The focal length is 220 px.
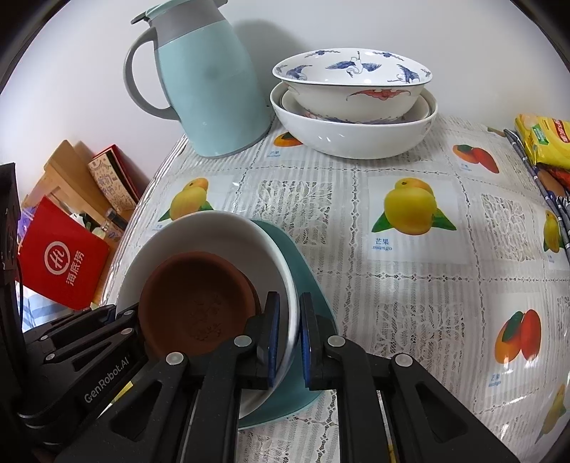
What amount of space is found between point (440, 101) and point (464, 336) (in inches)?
14.38

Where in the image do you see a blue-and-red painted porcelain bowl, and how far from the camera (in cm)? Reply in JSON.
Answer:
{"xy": [353, 78], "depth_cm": 24.2}

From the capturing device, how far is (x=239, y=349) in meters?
0.072

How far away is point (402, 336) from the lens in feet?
0.449

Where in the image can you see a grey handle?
[129,76]

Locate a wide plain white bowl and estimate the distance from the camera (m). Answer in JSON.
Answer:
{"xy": [356, 135], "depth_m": 0.166}

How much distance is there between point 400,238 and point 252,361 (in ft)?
0.518

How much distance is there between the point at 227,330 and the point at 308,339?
5.9 centimetres

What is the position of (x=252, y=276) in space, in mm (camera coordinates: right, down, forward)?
(-23, 21, 134)

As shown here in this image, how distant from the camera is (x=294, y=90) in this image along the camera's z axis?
0.181 meters

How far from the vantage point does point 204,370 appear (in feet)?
0.212

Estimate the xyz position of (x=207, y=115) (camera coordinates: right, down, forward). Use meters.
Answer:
(-0.101, -0.157, 0.225)

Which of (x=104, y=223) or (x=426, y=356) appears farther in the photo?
(x=104, y=223)

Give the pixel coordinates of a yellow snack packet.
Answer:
(545,139)

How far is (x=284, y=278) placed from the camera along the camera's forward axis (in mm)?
99

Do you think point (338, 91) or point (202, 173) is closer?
point (338, 91)

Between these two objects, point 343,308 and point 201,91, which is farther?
point 201,91

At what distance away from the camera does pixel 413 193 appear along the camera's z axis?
0.185 m

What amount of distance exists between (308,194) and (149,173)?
54.3cm

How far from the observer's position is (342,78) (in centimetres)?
24.4

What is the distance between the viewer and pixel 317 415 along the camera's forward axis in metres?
0.121
